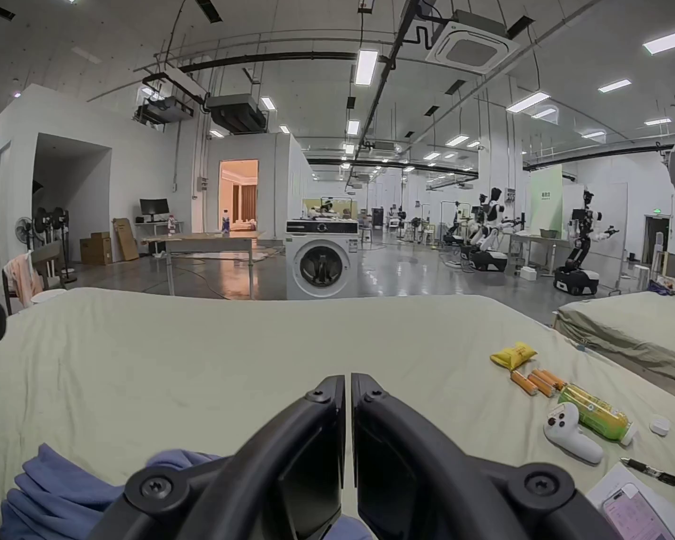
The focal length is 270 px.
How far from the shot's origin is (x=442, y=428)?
1.218 ft

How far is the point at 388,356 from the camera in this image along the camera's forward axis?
0.62m

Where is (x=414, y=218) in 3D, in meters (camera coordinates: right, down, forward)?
(2.311, -1.562, 7.748)

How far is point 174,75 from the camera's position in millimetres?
3291

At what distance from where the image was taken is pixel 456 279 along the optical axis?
3.91 metres

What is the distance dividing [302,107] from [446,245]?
6725 mm

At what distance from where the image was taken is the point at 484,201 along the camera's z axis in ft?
17.36

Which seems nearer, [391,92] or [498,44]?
[498,44]

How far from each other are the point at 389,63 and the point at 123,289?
5.36 m

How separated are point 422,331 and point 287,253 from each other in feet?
5.21

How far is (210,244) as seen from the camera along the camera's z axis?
193.2 centimetres

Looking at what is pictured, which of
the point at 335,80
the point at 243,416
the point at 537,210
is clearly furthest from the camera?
the point at 335,80

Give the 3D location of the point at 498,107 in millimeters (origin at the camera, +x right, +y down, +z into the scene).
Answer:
(4369, -4439, 5572)

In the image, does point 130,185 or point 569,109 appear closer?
point 130,185

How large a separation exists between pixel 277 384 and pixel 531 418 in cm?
48.8

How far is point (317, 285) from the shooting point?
7.461 ft

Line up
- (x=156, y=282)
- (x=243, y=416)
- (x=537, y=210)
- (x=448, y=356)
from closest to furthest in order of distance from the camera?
(x=243, y=416) → (x=448, y=356) → (x=156, y=282) → (x=537, y=210)

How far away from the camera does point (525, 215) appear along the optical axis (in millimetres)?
5900

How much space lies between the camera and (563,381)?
413 millimetres

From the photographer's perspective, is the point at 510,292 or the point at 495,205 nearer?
the point at 510,292

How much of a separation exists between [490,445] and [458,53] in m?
4.19

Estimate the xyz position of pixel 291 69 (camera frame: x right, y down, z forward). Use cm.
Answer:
(-143.6, -579.3, 632.5)

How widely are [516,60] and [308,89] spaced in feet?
21.22
